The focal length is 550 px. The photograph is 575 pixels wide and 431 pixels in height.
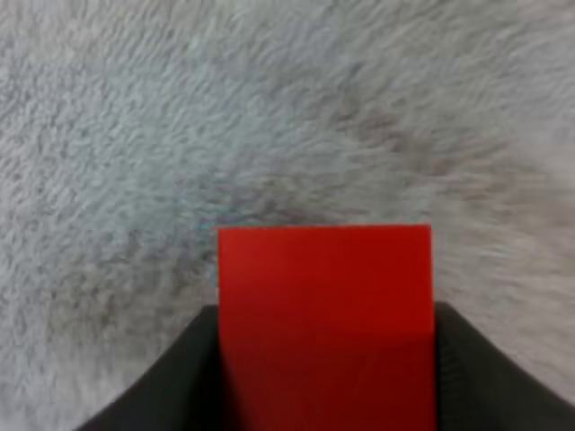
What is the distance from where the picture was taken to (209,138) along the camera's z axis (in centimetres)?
14.8

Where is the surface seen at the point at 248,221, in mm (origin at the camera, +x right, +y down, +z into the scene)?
(-12, -1, 149)

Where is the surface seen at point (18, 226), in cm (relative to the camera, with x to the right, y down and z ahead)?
(-7.5, 0.1, 15.0)

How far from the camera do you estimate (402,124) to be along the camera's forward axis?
147 mm

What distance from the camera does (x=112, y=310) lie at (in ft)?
0.493

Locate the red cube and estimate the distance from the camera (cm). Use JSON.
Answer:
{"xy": [323, 296], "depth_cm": 10.8}

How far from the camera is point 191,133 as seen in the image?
14.8 centimetres

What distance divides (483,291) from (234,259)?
75 millimetres

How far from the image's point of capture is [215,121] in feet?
0.485

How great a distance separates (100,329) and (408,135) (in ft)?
0.324

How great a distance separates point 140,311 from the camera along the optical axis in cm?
15.0

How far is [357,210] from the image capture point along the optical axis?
0.148 meters

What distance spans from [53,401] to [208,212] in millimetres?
68

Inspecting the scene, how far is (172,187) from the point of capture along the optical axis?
0.149 metres

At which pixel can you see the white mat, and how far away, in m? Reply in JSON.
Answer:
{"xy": [180, 108], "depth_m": 0.148}

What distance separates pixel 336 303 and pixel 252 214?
4.9 centimetres
